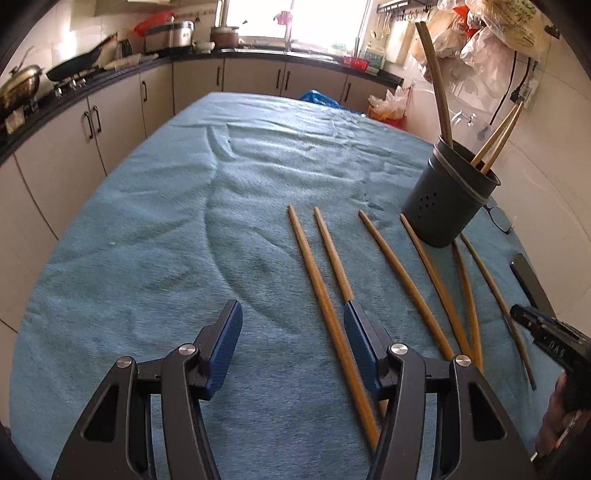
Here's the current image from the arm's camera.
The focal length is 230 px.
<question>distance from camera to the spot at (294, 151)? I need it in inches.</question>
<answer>It's about 11.0in away.</answer>
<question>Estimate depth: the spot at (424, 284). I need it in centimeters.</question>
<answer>Around 17.9cm.</answer>
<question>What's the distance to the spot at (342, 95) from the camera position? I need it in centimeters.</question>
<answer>It's about 113.5cm away.</answer>
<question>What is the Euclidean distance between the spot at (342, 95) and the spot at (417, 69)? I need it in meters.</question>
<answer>Roughly 0.501m.</answer>
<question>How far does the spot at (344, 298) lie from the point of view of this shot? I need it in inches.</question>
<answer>6.2in or so.</answer>
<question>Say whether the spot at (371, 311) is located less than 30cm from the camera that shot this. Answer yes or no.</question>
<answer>Yes</answer>
